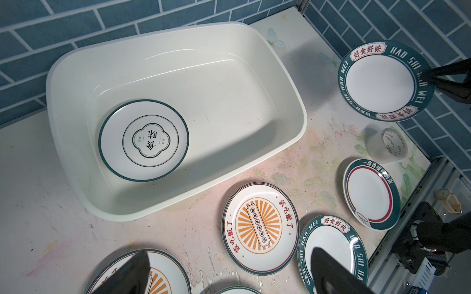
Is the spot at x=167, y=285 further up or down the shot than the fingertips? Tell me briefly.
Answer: In the shot, the spot at x=167, y=285 appears further down.
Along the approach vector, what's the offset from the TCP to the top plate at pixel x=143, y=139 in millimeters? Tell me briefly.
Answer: About 289mm along the axis.
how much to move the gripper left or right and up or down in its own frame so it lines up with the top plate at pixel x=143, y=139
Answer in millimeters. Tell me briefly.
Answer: Move 187mm to the left and 37mm down.
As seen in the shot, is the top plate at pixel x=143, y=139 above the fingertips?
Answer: Yes.
